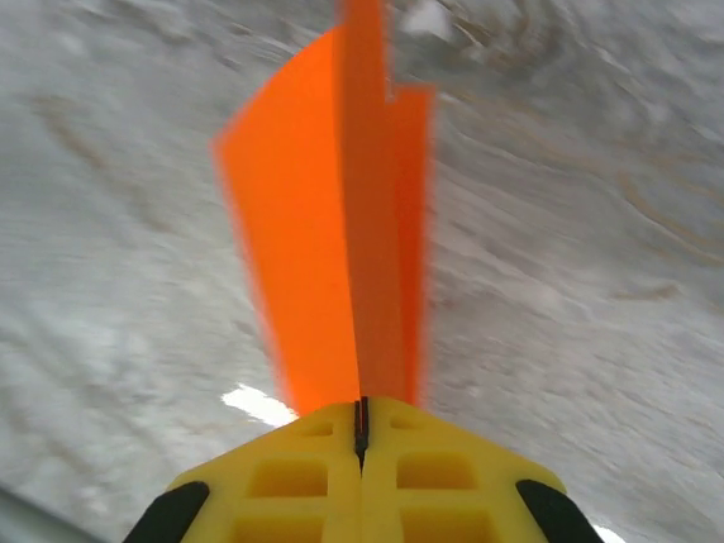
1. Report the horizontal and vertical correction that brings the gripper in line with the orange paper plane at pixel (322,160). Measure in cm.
That's 1.6 centimeters left and 0.8 centimeters up.
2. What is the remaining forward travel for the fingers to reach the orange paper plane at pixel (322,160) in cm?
Roughly 15.3 centimeters.
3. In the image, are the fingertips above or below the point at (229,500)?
In the image, the fingertips are above the point at (229,500).
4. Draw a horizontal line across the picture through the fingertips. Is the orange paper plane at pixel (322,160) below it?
No.
